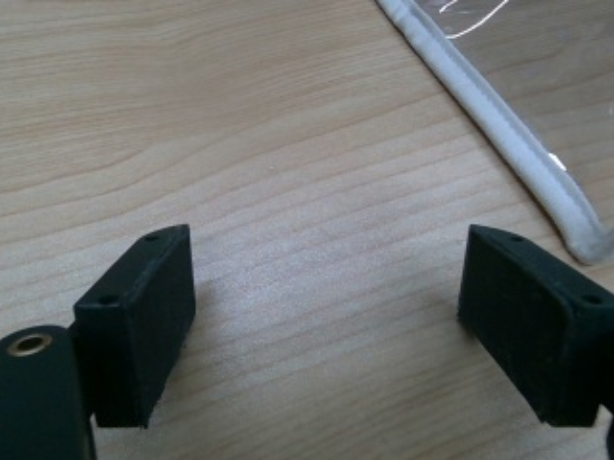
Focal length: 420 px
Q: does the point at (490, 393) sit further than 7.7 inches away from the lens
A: No
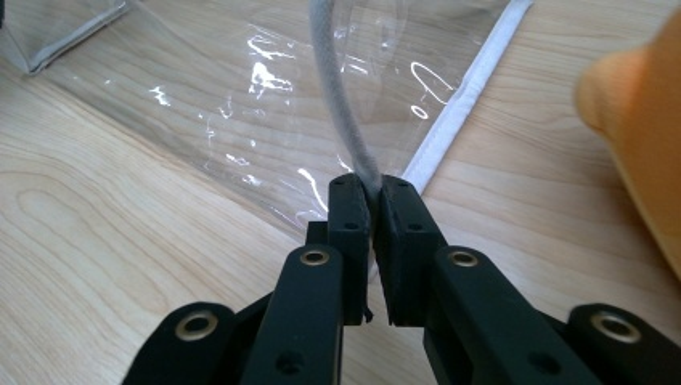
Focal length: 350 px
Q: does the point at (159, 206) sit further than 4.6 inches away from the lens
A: Yes
